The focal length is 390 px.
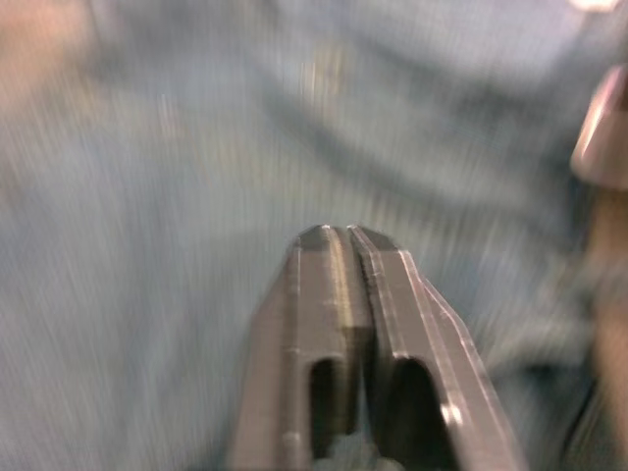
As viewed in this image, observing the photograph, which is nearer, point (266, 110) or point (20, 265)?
point (20, 265)

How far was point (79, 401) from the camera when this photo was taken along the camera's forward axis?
10.8 cm

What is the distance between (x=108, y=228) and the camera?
0.141 meters

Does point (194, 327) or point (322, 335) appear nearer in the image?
point (322, 335)

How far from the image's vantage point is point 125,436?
0.340ft

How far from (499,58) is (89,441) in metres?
0.265

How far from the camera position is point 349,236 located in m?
0.079

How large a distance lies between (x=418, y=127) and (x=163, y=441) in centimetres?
16.4

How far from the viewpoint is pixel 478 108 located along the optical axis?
0.200m

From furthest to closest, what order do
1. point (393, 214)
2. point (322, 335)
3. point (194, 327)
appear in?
point (393, 214) > point (194, 327) > point (322, 335)

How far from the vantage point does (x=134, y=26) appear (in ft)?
0.642

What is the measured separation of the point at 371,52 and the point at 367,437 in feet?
0.672

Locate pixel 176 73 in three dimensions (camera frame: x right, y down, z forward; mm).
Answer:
(-66, -78, 191)

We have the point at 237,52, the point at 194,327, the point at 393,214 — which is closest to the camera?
the point at 194,327

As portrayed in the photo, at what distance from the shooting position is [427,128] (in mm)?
188

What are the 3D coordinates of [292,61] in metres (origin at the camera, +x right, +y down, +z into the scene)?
(-0.010, -0.091, 0.206)

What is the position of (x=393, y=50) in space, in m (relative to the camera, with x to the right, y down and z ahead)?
(0.048, -0.104, 0.222)

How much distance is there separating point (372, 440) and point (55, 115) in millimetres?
180

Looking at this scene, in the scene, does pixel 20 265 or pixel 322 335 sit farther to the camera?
pixel 20 265

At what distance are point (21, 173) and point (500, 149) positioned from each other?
0.207 meters

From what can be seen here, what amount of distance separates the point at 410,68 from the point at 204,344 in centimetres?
18.1

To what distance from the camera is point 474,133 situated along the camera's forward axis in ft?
0.617

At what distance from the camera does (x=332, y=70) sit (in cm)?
20.5
